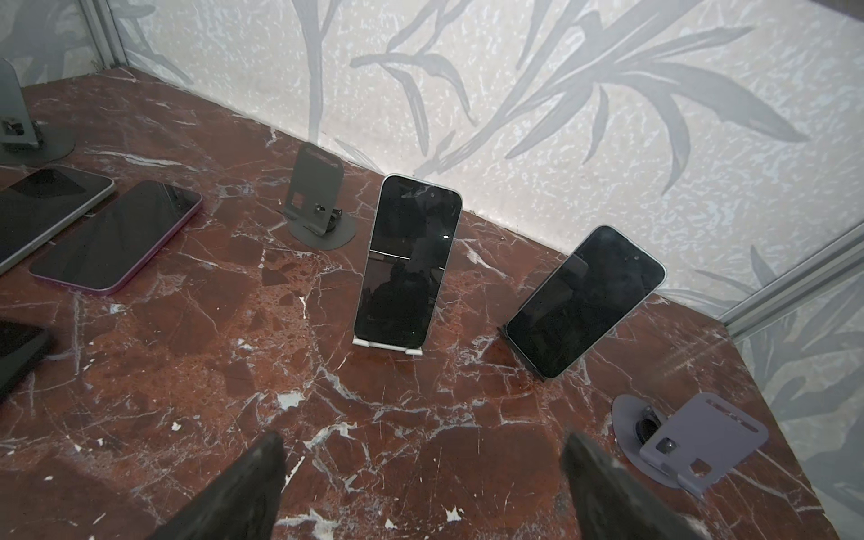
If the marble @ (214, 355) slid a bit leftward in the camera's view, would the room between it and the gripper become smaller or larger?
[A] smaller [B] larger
[B]

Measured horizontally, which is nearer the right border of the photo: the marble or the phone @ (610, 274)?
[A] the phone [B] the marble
[A]

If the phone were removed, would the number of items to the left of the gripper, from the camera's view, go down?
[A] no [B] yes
[A]

